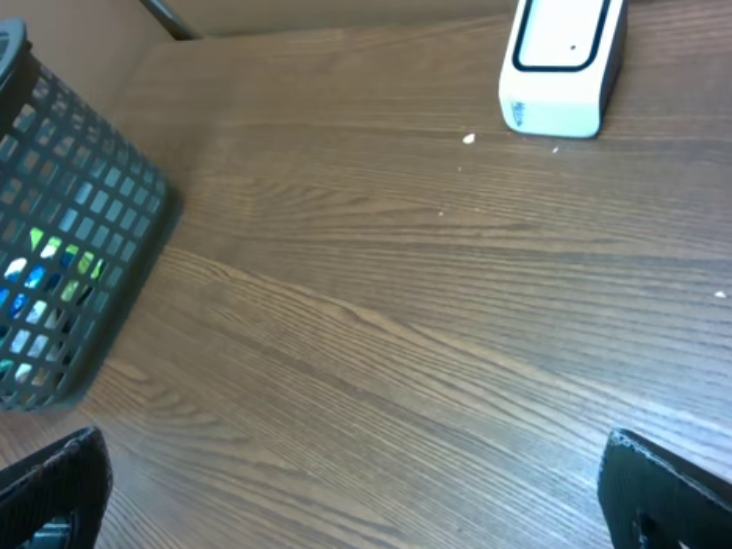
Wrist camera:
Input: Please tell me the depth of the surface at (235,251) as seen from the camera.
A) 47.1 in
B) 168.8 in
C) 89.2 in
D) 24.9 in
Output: D)
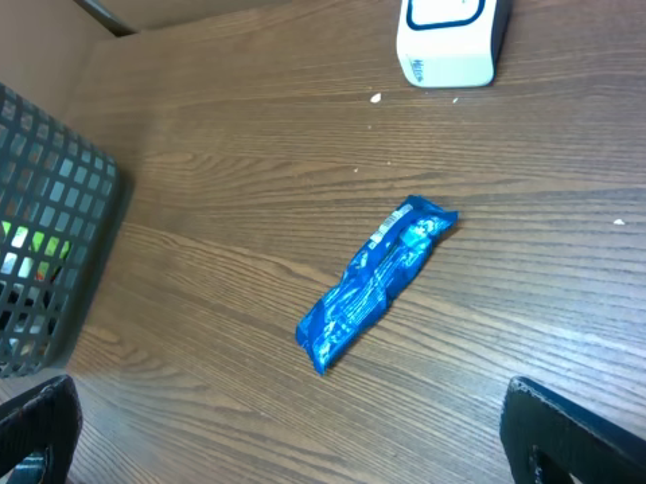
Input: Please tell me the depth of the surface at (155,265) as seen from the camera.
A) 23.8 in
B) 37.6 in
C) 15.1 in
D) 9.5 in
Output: A)
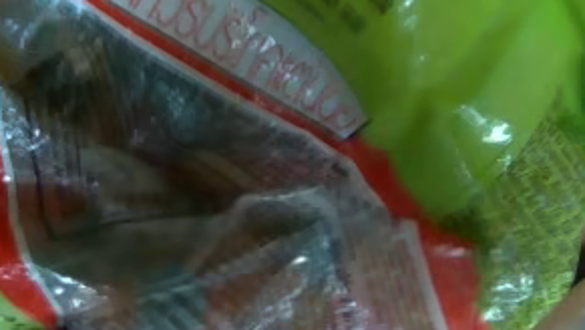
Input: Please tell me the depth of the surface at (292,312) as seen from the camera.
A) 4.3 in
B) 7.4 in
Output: A)
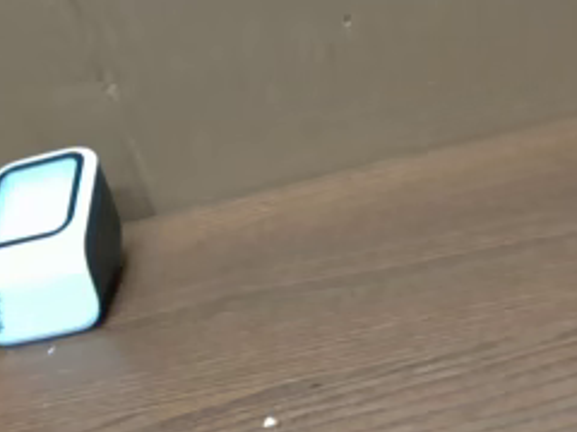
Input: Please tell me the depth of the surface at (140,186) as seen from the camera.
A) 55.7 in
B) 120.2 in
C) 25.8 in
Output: C)
